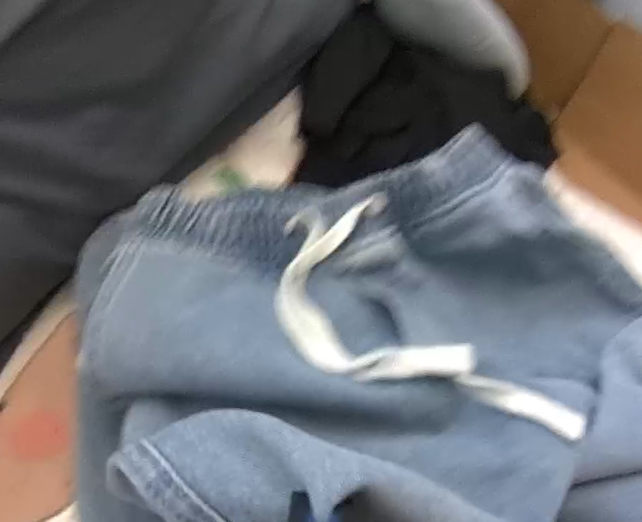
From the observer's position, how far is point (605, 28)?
0.661m

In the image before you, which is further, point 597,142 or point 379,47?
point 597,142

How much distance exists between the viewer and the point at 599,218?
1.931ft

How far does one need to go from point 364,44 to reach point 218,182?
197 millimetres

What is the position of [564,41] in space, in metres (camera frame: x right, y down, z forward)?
(0.357, -0.348, 0.693)

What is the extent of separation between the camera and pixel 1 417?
1.010 ft

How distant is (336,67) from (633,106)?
0.524 metres

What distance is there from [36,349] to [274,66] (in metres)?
0.312

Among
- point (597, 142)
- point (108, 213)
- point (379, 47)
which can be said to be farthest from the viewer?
point (597, 142)

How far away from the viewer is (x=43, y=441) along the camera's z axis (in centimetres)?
30.4

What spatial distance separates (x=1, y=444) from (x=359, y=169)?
14.14 inches

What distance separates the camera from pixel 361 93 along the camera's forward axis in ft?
1.575

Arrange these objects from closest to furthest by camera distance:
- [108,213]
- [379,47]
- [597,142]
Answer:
[108,213] → [379,47] → [597,142]

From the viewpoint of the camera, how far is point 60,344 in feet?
1.149

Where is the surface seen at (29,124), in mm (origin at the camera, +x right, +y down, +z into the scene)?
(-195, -103, 318)

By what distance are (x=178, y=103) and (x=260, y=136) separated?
0.327 feet

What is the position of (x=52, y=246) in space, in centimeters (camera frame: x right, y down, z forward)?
(-19.3, -1.8, 35.2)

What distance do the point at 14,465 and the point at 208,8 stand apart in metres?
0.366

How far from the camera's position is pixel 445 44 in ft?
1.661

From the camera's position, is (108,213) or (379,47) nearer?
(108,213)

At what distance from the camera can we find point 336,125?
18.22 inches

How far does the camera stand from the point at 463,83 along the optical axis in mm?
523
